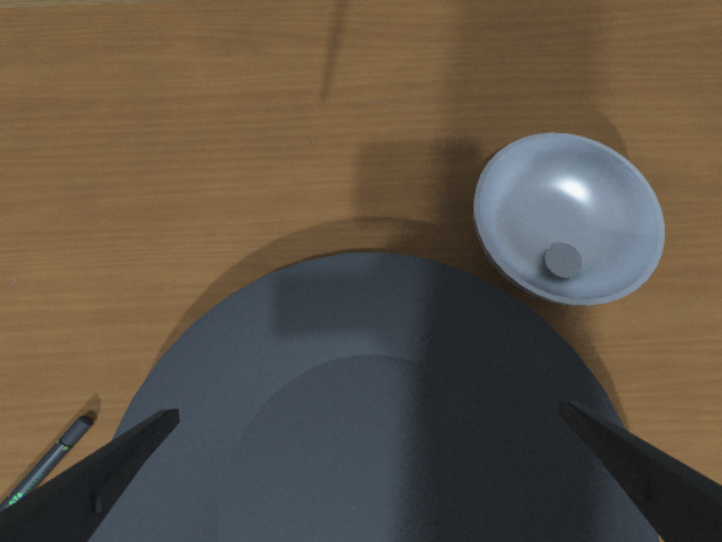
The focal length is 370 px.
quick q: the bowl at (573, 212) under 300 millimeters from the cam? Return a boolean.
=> true
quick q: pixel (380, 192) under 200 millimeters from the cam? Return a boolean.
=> false
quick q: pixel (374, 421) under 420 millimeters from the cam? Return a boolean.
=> true
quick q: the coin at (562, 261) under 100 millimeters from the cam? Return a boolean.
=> false
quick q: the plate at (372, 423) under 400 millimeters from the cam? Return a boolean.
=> true
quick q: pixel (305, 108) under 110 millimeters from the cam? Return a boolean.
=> false
